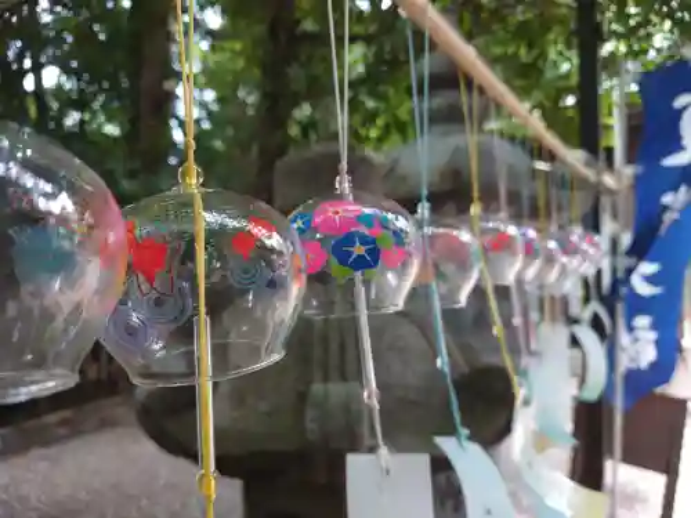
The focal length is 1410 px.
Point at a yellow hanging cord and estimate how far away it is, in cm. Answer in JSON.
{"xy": [476, 229], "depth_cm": 81.9}
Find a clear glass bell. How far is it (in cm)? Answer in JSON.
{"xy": [231, 288], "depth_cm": 51.3}
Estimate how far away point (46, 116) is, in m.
0.778
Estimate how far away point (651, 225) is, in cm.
96.9
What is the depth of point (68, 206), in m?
0.426
